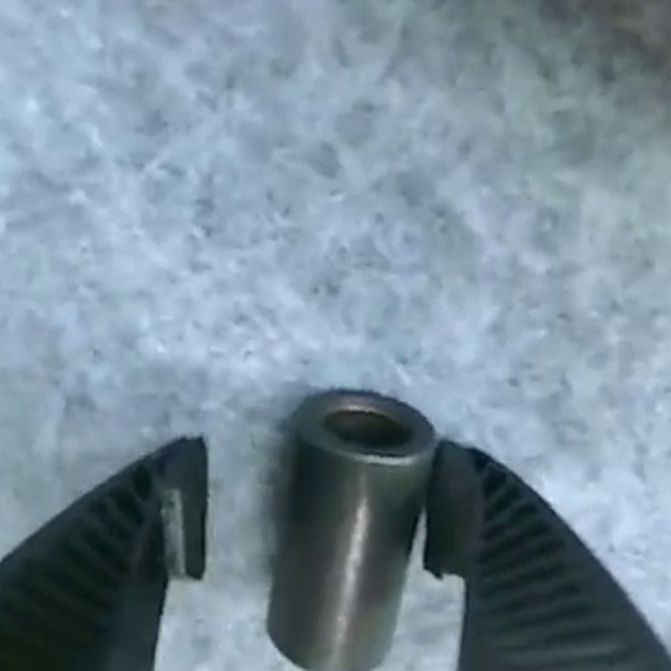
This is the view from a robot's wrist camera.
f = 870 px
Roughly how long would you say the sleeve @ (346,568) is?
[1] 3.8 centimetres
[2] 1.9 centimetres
[1]
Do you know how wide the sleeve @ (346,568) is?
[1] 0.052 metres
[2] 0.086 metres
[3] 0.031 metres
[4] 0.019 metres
[4]
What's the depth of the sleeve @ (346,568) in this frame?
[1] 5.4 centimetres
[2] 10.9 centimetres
[2]
